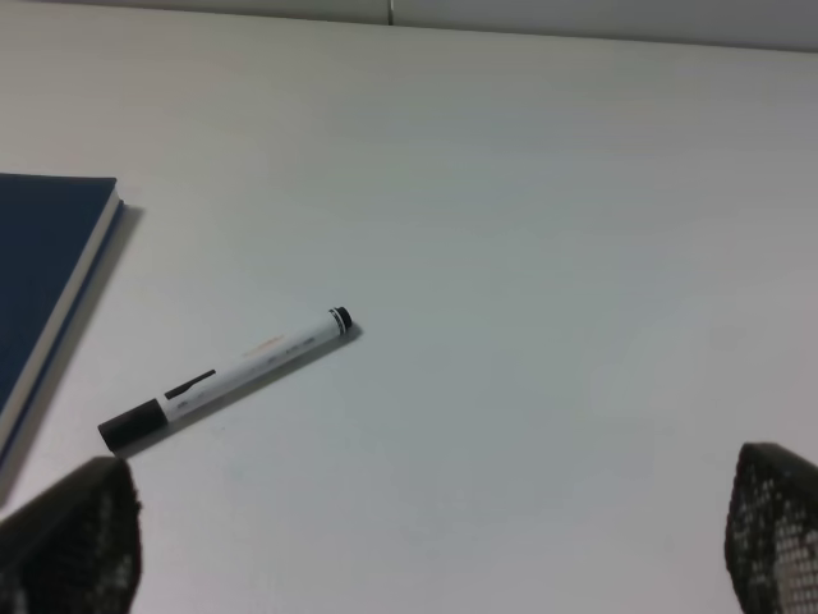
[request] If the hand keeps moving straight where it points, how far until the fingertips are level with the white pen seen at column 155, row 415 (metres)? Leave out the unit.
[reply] 0.250
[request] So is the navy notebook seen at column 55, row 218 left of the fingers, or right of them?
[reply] left
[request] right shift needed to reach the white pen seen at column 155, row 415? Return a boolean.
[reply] False
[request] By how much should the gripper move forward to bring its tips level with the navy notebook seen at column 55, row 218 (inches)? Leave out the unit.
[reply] 14.3
